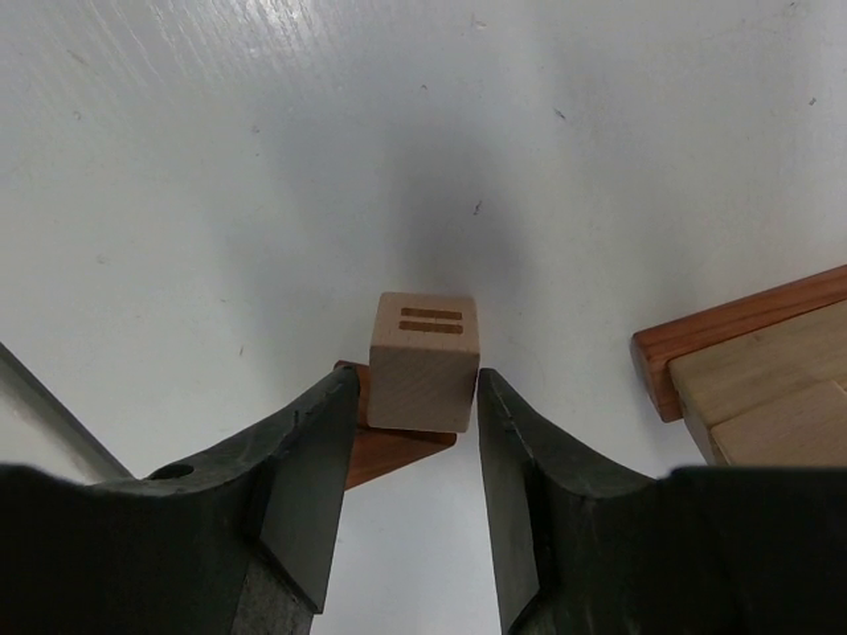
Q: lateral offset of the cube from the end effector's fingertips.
Right 0.3 cm.
